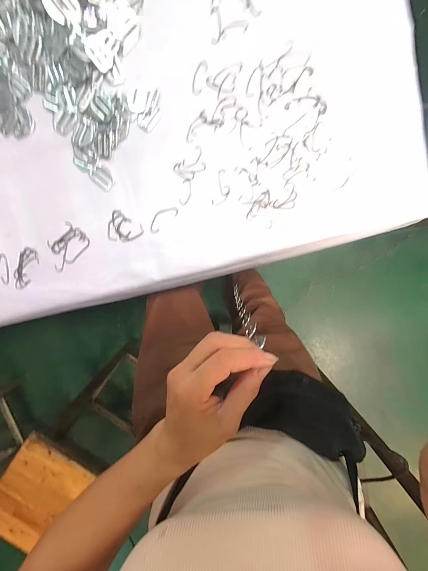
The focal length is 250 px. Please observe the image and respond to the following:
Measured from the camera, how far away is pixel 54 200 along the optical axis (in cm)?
34.8

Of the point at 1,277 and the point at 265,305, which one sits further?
the point at 265,305

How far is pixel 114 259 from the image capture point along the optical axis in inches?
13.98

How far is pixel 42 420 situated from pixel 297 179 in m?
1.490

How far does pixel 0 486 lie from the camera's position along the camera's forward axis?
0.598 m

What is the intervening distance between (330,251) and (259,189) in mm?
878

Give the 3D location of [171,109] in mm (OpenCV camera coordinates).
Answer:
(-55, -227, 328)

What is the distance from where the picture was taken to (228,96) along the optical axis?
1.064 ft

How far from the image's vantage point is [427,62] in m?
1.065

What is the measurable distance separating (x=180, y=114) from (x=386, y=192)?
29.0 centimetres

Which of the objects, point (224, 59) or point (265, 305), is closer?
point (224, 59)

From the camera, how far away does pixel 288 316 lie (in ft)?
3.737

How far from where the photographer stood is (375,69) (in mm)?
316

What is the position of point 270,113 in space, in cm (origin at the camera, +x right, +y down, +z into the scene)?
(7.2, -21.9, 32.6)

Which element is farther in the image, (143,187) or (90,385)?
(90,385)

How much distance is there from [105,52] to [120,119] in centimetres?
7.4

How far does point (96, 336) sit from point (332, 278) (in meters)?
1.106

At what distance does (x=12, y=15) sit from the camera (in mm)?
305

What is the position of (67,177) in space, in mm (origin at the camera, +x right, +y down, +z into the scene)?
(-197, -145, 342)

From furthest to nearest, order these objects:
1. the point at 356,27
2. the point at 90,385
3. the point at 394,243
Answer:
the point at 394,243
the point at 90,385
the point at 356,27

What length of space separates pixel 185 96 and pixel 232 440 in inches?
17.47

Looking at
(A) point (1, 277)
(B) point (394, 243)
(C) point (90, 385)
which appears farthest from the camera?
(B) point (394, 243)

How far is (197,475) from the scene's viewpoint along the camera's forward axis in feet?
0.999
